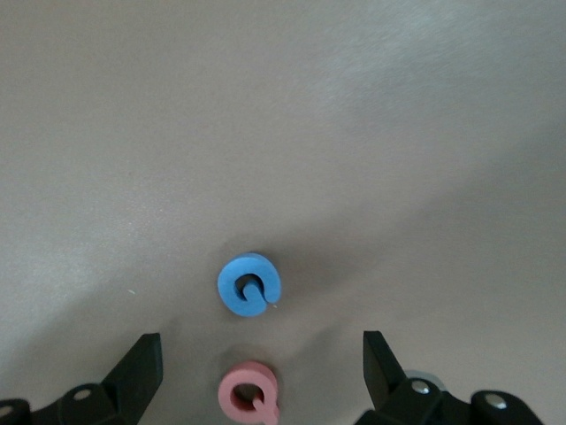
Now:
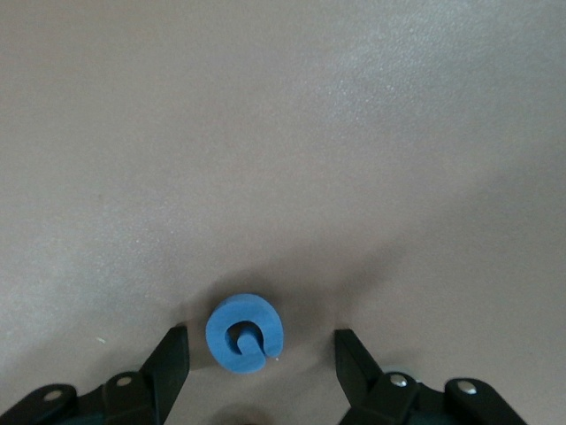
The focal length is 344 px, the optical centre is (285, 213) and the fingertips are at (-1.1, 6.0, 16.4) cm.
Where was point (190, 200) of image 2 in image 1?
[204, 176]
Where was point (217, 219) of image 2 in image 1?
[226, 192]
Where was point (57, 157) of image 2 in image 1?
[94, 141]
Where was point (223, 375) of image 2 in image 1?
[231, 318]
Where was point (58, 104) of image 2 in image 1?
[96, 98]
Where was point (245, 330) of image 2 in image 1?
[249, 282]
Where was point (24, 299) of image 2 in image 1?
[68, 259]
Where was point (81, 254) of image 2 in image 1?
[115, 221]
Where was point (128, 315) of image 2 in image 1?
[154, 271]
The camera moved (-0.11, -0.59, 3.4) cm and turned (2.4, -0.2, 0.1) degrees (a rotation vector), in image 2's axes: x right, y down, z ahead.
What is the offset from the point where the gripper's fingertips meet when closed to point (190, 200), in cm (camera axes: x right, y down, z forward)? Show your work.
In image 1: (204, 176)
Lens distortion: small
With the camera's turn undone = (204, 176) rotated by (-2.4, 0.2, -0.1) degrees = (206, 191)
Parallax in x = 206 - 190 = 16 px
Pixels from centre = 206 - 285 = -79 px
Depth = (focal length · move right - pixels from centre · move ahead) / parallax = (344 · (-0.11) - (-79) · 3.4) / 16 = (-37.84 - (-268.6)) / 16 = 230.76 / 16 = 14.4 cm
Right of the camera = (x - centre x) · depth / focal length = (190 - 285) · 14.4 / 344 = -4.0 cm
Down from the camera = (y - centre y) · depth / focal length = (200 - 213) · 14.4 / 344 = -0.5 cm
Offset = (right, down, depth) - fingertips = (-4.0, -0.5, 14.4) - (-1.1, 6.0, 16.4) = (-2.9, -6.5, -2.0) cm
Between the fingers? no
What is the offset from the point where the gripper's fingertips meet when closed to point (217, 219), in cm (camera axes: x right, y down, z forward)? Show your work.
In image 1: (226, 192)
Lens distortion: small
With the camera's turn undone = (226, 192) rotated by (-2.4, 0.2, -0.1) degrees = (227, 207)
Parallax in y = 207 - 219 = -12 px
Pixels from centre = 207 - 213 = -6 px
Depth = (focal length · move down - pixels from centre · move ahead) / parallax = (344 · (-0.59) - (-6) · 3.4) / (-12) = (-202.96 - (-20.4)) / (-12) = -182.56 / (-12) = 15.2 cm
Right of the camera = (x - centre x) · depth / focal length = (217 - 285) · 15.2 / 344 = -3.0 cm
Down from the camera = (y - centre y) · depth / focal length = (219 - 213) · 15.2 / 344 = 0.3 cm
Offset = (right, down, depth) - fingertips = (-3.0, 0.3, 15.2) - (-1.1, 6.0, 16.4) = (-1.9, -5.7, -1.2) cm
Between the fingers? no
